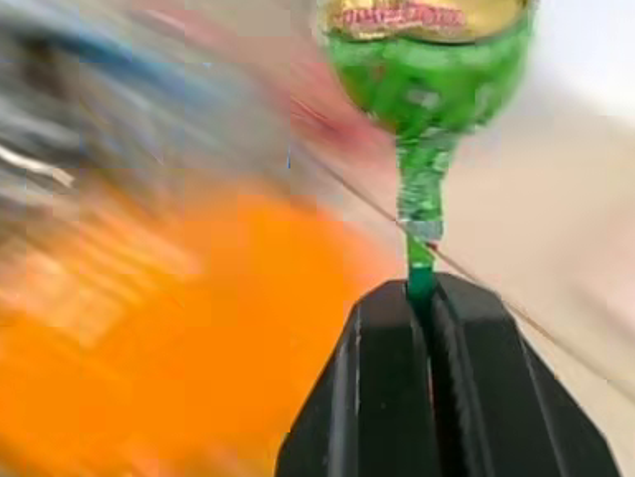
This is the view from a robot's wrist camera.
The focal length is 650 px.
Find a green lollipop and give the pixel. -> 426,25
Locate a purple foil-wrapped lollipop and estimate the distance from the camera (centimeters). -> no purple foil-wrapped lollipop visible
